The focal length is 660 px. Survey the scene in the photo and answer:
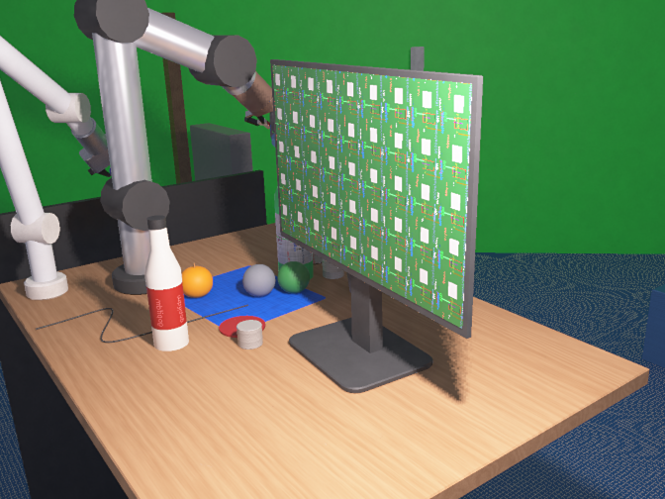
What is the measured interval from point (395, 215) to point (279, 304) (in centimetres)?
45.7

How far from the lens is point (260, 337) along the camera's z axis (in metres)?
1.140

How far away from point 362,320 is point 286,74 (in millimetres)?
438

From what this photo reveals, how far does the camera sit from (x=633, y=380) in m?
1.007

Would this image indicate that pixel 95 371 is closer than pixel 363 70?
No

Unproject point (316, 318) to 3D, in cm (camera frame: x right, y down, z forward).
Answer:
(-3.1, 13.1, 124.5)

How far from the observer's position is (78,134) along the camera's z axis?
148.2 centimetres

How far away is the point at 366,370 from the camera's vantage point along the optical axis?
1033mm

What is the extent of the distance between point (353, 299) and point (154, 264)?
0.335 metres

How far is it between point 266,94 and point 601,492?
1.644 metres

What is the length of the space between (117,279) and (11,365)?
0.502m

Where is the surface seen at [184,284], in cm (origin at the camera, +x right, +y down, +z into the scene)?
(-29.7, 7.1, 132.4)

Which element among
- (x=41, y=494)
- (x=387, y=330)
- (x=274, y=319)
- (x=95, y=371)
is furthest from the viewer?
(x=41, y=494)

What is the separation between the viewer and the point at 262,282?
1314 millimetres

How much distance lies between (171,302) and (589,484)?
1.656 m

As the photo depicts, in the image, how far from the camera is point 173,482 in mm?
811

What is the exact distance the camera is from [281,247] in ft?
4.596

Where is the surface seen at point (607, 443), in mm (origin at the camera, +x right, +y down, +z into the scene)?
(987, 695, 2336)

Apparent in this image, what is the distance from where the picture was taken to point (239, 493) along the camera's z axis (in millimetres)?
788

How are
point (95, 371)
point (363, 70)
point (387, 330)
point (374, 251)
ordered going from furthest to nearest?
point (387, 330) > point (95, 371) > point (374, 251) > point (363, 70)

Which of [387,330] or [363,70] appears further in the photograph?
[387,330]

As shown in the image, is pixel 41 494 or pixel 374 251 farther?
pixel 41 494

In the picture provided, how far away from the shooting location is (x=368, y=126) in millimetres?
942
